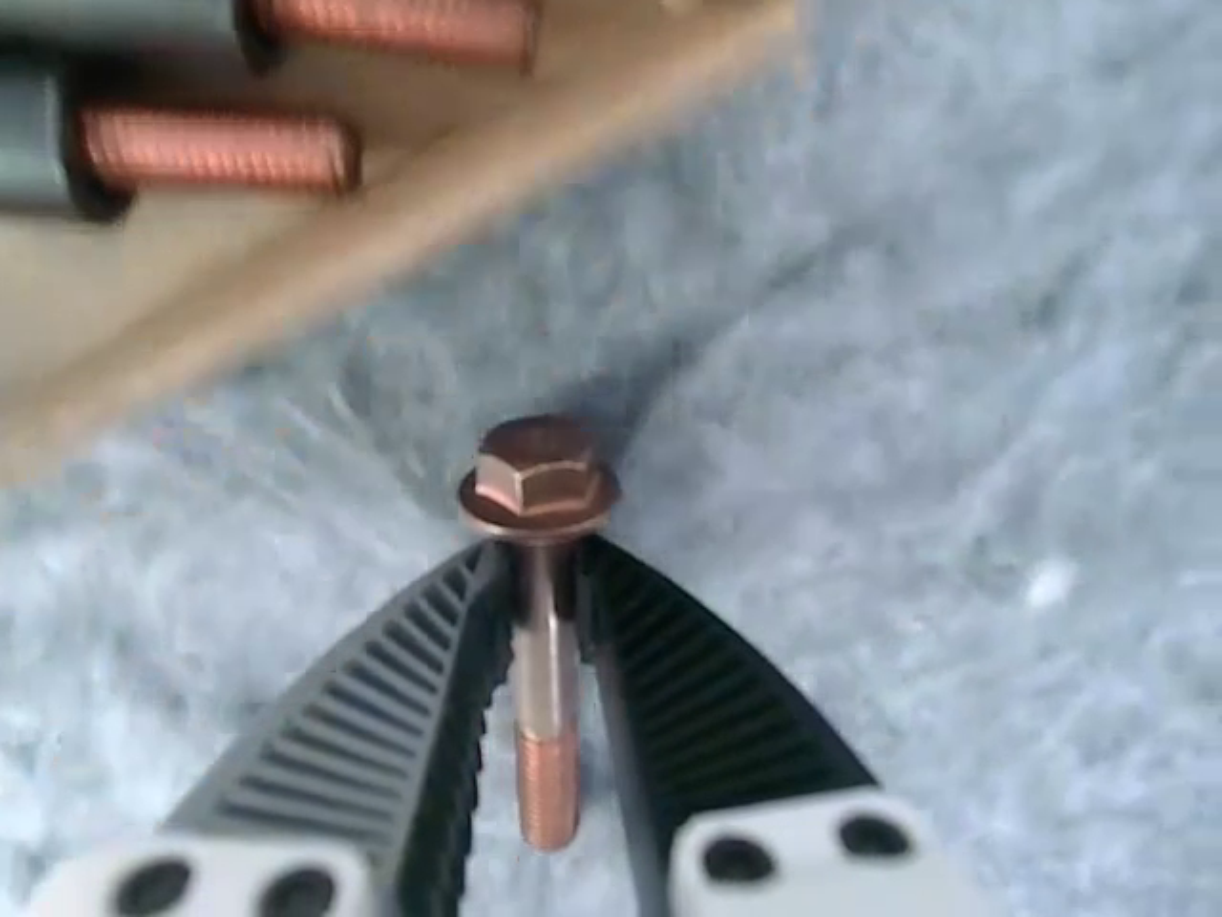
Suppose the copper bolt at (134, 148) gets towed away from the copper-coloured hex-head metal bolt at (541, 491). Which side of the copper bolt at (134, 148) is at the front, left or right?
left
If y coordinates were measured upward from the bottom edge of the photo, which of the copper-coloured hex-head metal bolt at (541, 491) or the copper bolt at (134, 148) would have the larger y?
the copper bolt
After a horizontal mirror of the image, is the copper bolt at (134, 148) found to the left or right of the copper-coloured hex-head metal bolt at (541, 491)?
right
